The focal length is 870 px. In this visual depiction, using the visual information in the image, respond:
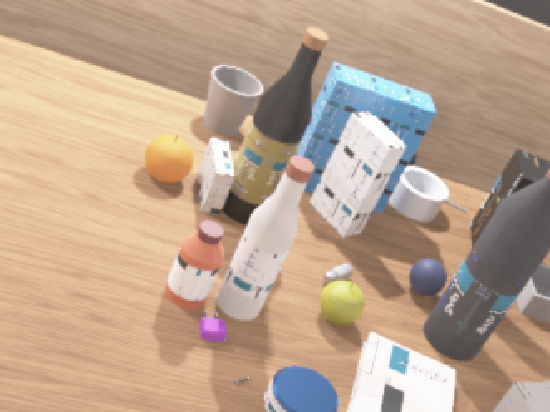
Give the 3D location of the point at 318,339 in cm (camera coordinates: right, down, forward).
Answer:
(5.7, 17.7, 114.7)

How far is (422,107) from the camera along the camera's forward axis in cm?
135.0

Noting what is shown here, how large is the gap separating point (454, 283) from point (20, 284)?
0.565 metres

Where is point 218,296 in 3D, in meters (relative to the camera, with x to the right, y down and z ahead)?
(-0.073, 0.117, 1.132)

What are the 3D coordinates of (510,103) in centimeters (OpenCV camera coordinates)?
(48.6, -21.1, 178.7)

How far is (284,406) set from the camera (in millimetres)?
983

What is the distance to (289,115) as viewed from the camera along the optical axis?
3.913 feet

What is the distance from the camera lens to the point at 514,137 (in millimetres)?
1833

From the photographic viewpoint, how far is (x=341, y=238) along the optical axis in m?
1.358

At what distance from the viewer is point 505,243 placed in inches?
43.71

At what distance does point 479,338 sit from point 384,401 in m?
0.204

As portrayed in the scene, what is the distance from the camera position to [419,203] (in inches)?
57.69

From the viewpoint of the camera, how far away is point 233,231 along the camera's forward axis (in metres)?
1.270

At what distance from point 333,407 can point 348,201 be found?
0.419 m

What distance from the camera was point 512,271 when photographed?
3.683 ft
